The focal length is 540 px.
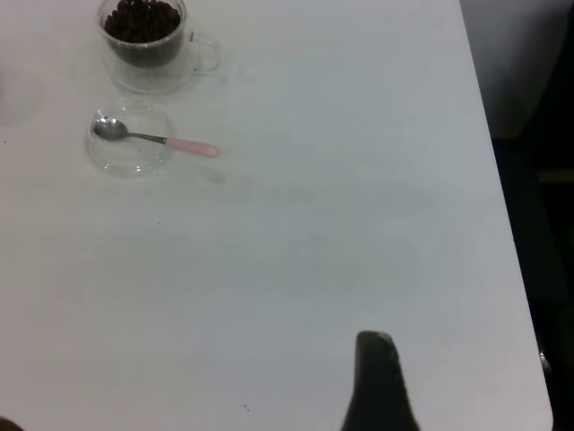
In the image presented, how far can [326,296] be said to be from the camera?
49.0 centimetres

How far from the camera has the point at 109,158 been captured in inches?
21.65

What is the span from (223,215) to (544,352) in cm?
44.1

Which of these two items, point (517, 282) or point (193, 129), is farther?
point (193, 129)

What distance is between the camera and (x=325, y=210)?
53.3cm

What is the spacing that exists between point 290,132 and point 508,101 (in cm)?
61.0

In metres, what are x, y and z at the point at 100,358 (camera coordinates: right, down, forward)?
(-0.150, 0.114, 0.455)

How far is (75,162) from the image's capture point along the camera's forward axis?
546 mm

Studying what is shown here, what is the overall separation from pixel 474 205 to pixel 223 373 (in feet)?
0.960

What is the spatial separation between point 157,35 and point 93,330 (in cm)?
29.1

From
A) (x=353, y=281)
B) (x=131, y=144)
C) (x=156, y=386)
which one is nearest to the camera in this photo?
(x=156, y=386)

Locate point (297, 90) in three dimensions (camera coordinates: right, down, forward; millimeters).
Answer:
(17, -145, 605)

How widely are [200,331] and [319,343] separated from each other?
10.3 cm

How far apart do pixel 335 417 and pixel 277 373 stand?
0.189 ft

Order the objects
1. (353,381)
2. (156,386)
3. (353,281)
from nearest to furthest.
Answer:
(353,381) → (156,386) → (353,281)

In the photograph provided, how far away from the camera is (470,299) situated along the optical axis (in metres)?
0.495

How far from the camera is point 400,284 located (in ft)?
1.637

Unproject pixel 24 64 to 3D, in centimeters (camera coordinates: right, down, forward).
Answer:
(-28.2, -17.2, 60.3)

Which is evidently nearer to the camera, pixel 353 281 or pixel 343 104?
pixel 353 281

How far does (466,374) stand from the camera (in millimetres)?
462

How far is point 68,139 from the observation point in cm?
55.8

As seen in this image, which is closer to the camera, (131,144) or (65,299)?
(65,299)

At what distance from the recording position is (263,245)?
51.1 cm
